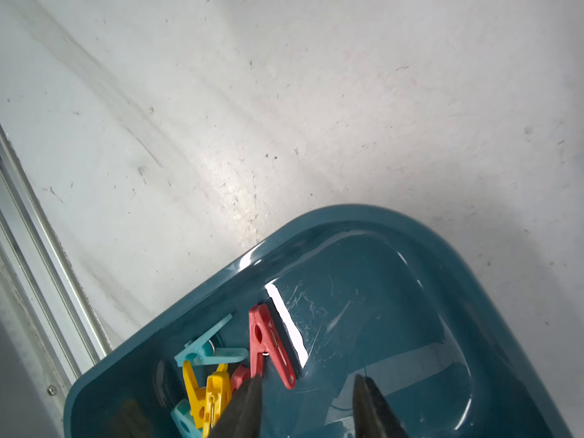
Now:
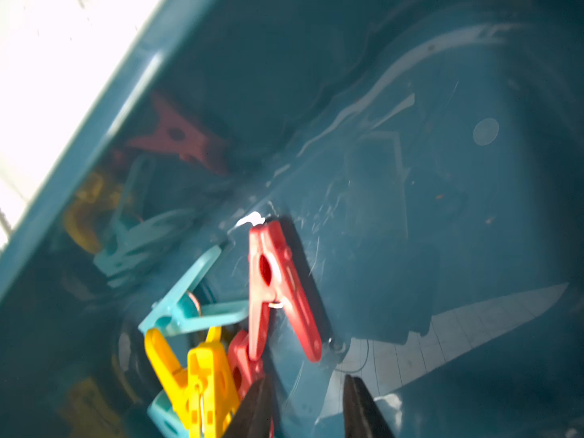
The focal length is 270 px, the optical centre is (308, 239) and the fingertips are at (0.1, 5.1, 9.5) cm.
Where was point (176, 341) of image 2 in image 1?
[197, 370]
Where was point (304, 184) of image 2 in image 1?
[281, 285]
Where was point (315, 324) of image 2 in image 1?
[290, 365]
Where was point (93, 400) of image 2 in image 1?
[133, 412]
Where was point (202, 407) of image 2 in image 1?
[212, 411]
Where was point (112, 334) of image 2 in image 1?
[154, 360]
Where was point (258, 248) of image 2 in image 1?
[254, 321]
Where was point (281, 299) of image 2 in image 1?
[268, 350]
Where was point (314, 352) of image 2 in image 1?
[289, 382]
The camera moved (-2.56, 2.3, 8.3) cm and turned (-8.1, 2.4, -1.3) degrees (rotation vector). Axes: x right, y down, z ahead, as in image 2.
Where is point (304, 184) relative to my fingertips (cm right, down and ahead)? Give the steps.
Same point in image 1: (281, 285)
Lens distortion: small, but non-square pixels can throw off triangulation
Depth by eye ≈ 10.4 cm
Right of the camera = (x − centre x) × depth ÷ focal length = (304 − 308) × 10.4 ÷ 270 = -0.2 cm
Down from the camera = (y − centre y) × depth ÷ focal length = (184 − 239) × 10.4 ÷ 270 = -2.1 cm
From the fingertips = (right, down, depth) − fingertips = (-0.2, -2.1, 10.4) − (0.1, 5.1, 9.5) = (-0.3, -7.2, 0.9) cm
Would the fingertips close on that exact spot? no
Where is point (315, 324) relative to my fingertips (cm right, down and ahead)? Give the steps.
Same point in image 1: (290, 365)
Lens distortion: small
Without the rotation = (290, 365) rotated by (8.1, -2.4, 1.3) degrees = (278, 321)
Disparity in x = 278 − 315 = -37 px
Pixels from centre = 278 − 308 = -30 px
Depth = (focal length × move right − pixels from centre × move ahead) ÷ disparity = (270 × (-2.56) − (-30) × 8.3) ÷ (-37) = (-691.2 − (-249)) ÷ (-37) = -442.2 ÷ (-37) = 12.0 cm
Right of the camera ≈ 0.3 cm
Down from the camera ≈ 3.5 cm
From the fingertips = (right, down, depth) − fingertips = (0.3, 3.5, 12.0) − (0.1, 5.1, 9.5) = (0.2, -1.6, 2.5) cm
Would the fingertips close on that exact spot? no
